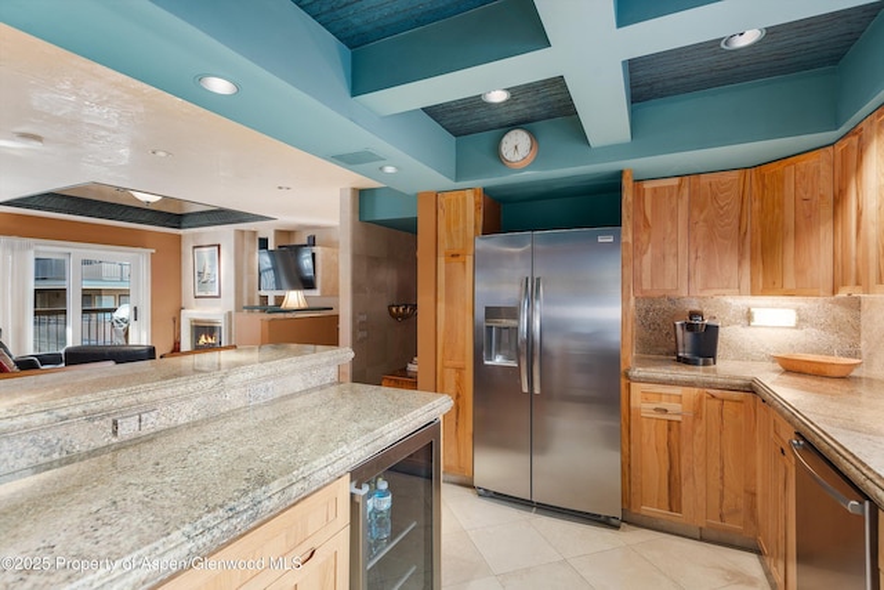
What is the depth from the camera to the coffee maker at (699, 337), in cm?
260.0
